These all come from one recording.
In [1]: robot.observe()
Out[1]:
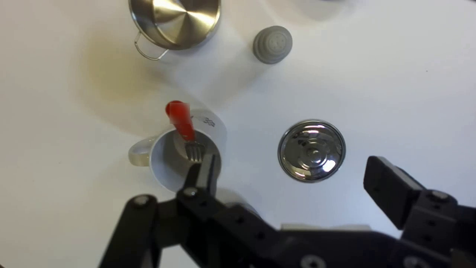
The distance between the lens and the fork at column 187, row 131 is 24.8 centimeters.
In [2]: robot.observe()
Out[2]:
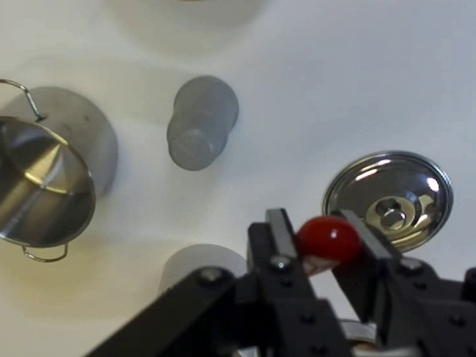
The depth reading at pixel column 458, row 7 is 30.4 centimeters.
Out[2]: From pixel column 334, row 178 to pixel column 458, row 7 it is 13.7 centimeters.
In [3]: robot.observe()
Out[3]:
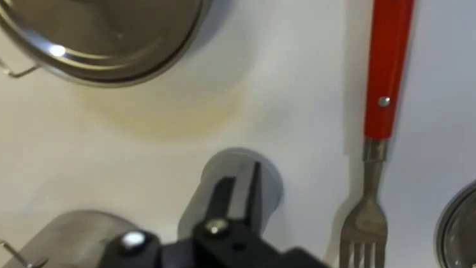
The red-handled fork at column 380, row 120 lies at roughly 22.6 centimeters from the camera.
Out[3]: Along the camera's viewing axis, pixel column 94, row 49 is 21.8 centimeters out.
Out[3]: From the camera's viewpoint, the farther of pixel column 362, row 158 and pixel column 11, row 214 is pixel column 11, row 214.
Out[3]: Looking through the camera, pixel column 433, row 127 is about 22.9 centimeters away.
